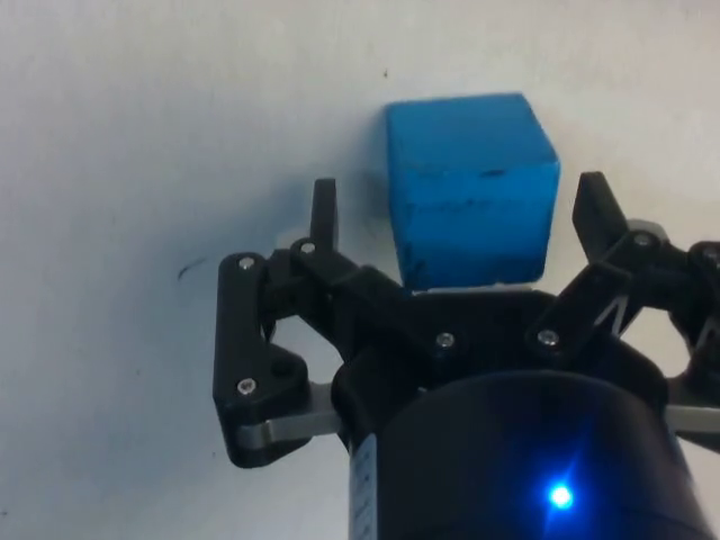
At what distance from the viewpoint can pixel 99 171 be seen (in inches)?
10.31

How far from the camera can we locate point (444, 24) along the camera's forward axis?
0.234m

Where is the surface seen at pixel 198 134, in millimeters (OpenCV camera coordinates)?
(-61, -55, 254)

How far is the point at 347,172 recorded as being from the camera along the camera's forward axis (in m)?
0.267

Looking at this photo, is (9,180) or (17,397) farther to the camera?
(17,397)

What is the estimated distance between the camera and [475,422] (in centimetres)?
11.5

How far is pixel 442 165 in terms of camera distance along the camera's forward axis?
0.216m

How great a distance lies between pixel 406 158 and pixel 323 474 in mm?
226

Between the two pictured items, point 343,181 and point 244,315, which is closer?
point 244,315

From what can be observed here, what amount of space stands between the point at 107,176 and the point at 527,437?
0.678 ft

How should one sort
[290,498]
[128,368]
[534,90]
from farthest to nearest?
[290,498]
[128,368]
[534,90]

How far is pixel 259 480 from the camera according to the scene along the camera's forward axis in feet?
1.275

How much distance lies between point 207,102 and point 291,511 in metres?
0.259

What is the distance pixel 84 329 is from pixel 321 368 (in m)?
0.110

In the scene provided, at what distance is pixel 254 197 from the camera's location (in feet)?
0.892

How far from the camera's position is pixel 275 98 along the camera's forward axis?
247 millimetres

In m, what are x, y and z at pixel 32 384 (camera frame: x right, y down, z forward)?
(-0.158, 0.049, 0.330)
